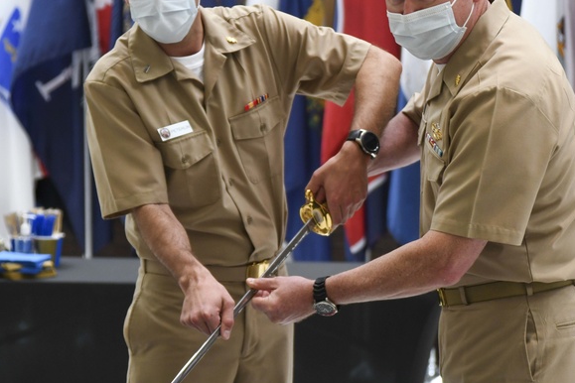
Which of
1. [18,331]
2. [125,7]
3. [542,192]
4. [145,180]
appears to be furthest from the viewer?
[125,7]

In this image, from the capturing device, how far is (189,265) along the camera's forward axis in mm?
2304

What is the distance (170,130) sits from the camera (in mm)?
2487

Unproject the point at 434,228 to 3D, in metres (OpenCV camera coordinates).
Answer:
(0.26, 0.07, 1.94)

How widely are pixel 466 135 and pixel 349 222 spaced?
3.66 m

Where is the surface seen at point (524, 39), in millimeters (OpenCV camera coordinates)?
(439, -282, 2032)

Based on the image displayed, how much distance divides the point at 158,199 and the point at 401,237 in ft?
9.95

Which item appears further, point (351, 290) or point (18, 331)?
point (18, 331)

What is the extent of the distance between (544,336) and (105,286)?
6.44 feet

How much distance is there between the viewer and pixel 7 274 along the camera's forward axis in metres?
3.71

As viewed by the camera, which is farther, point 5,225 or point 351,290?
point 5,225

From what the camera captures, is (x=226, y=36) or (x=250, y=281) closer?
(x=250, y=281)

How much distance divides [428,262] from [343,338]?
179cm

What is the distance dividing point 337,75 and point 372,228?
118 inches

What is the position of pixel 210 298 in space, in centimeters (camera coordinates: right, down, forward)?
(-15, 21, 219)

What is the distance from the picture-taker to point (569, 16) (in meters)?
5.16

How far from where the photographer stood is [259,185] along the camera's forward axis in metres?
2.58

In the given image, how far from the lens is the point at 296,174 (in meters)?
5.67

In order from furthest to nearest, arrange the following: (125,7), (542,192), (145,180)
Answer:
(125,7) → (145,180) → (542,192)

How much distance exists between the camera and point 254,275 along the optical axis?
2.54 m

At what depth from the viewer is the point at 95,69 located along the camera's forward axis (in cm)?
250

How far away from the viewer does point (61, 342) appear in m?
3.72

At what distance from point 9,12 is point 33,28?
0.86ft
